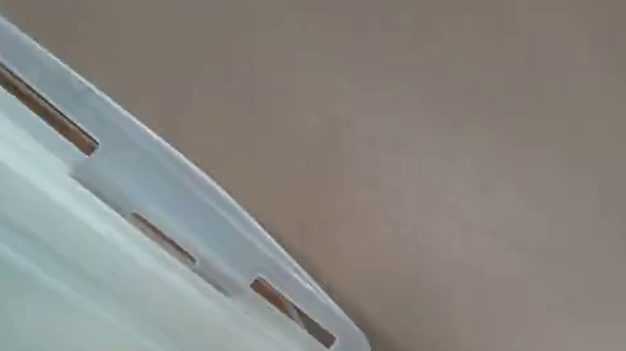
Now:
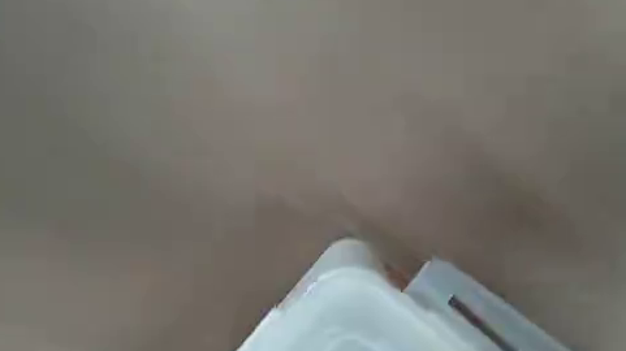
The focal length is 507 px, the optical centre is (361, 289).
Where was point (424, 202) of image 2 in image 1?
[76, 9]
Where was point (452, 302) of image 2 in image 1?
out of view
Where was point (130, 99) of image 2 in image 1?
out of view
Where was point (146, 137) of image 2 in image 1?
out of view
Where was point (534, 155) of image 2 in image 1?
out of view
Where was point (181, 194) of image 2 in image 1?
out of view
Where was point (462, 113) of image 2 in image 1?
out of view
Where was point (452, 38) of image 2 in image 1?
out of view
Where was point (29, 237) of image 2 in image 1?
out of view
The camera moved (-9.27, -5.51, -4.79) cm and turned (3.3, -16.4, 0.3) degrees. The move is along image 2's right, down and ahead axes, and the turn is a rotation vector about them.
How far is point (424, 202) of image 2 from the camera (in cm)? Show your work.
In image 1: (76, 9)
Lens distortion: small
With the camera's turn undone = (76, 9) rotated by (-3.3, 16.4, -0.3) degrees = (248, 74)
Disparity in x = 248 - 424 = -176 px
Pixels from centre = 248 - 361 = -113 px
Depth = (focal length * move right - pixels from centre * move ahead) / disparity = (507 * (-9.27) - (-113) * (-4.79)) / (-176) = (-4699.89 - 541.27) / (-176) = -5241.16 / (-176) = 29.8 cm
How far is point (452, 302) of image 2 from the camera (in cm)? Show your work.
In image 1: out of view, so can't triangulate
Estimated depth ~ 19.3 cm
